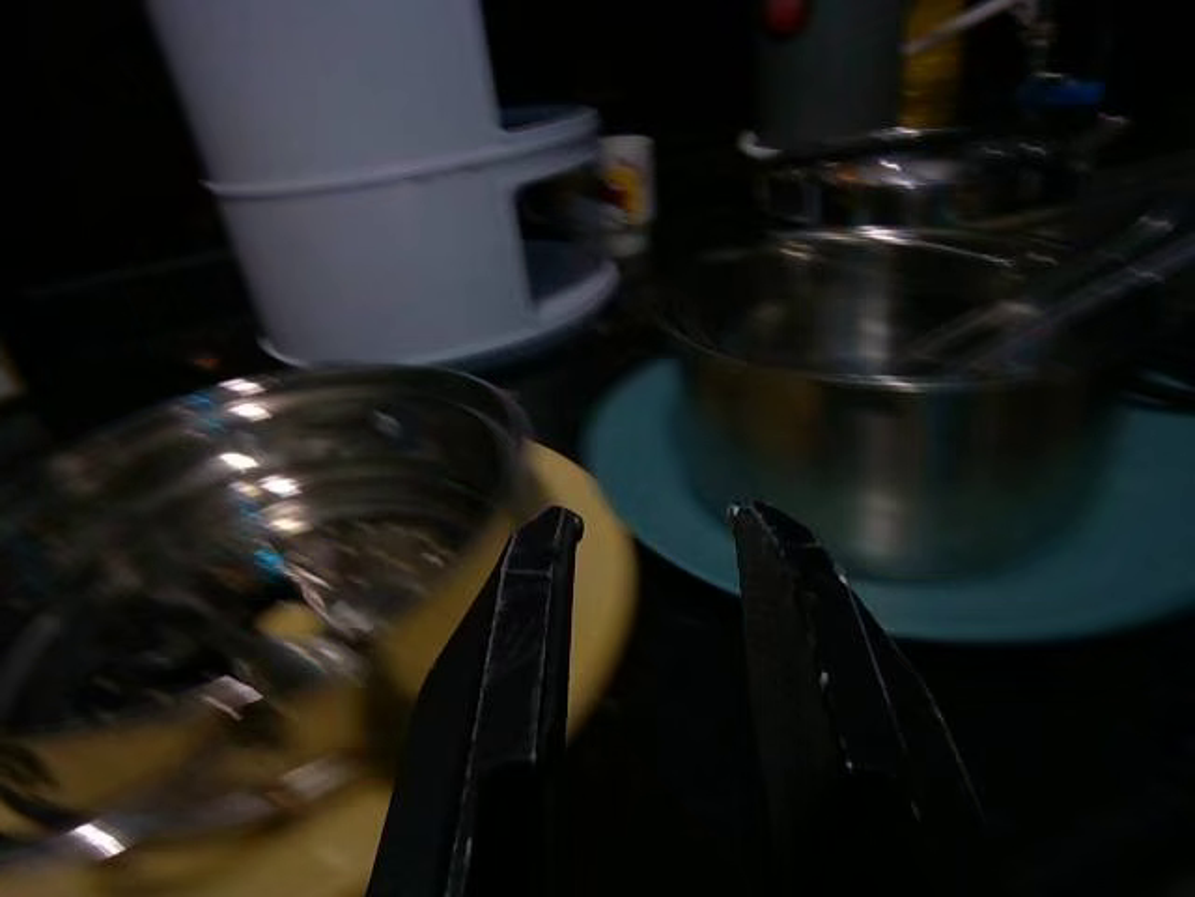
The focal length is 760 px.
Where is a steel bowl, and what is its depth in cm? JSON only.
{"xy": [848, 290], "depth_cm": 30.6}
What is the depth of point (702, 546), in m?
0.235
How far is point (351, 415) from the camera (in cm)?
29.0
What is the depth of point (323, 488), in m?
0.284
